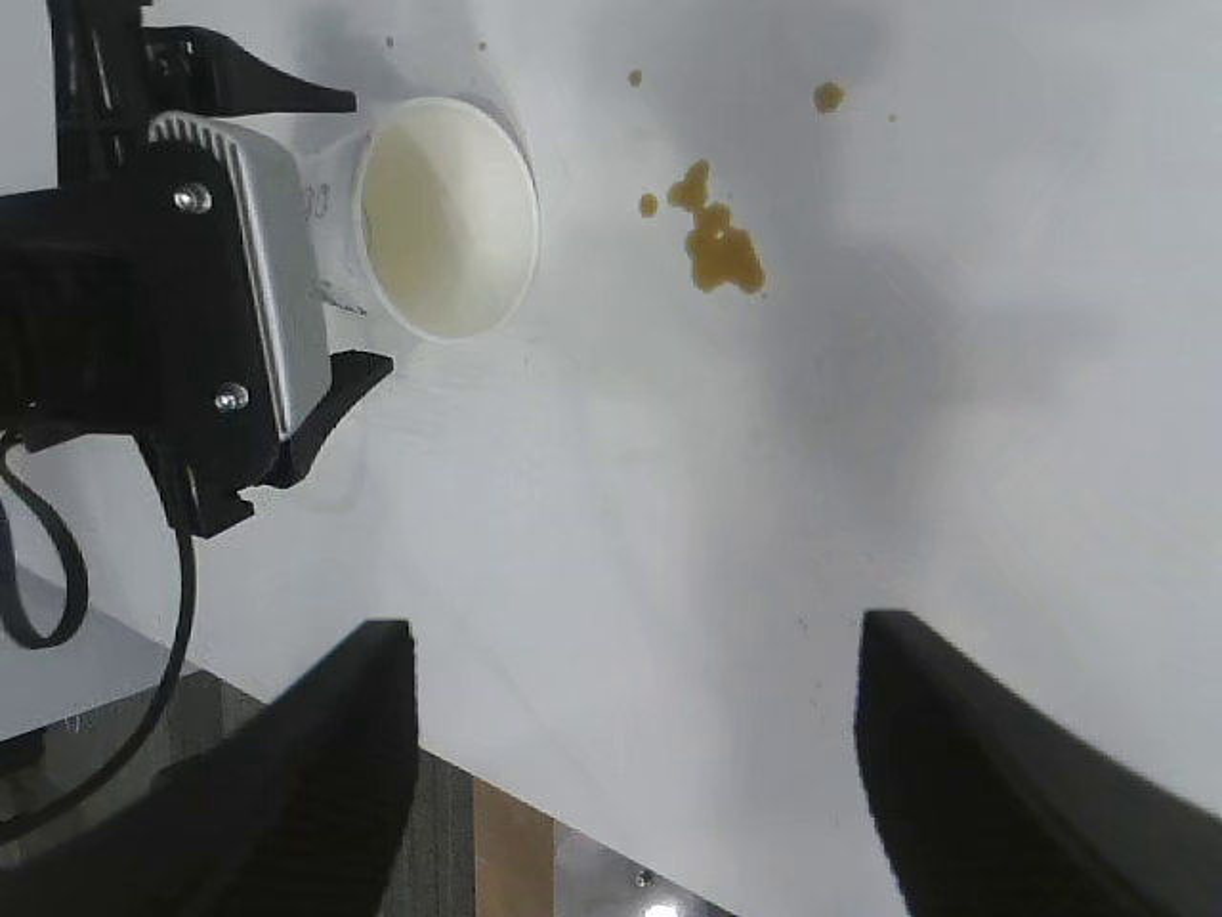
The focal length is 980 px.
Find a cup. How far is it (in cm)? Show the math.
Location: (449, 220)
Edge pixels: (403, 104), (447, 339)
Size in pixels = sqrt((447 - 403)**2 + (339 - 104)**2) = 239 px
Real size ~ 10.0 cm
Distance = focal length * real size / size in pixels = 980 * 10.0 / 239 = 41.0 cm
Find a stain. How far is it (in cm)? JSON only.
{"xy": [716, 239], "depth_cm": 34.2}
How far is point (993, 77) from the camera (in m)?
0.29
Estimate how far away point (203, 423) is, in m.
0.24
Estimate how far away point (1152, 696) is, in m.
0.28
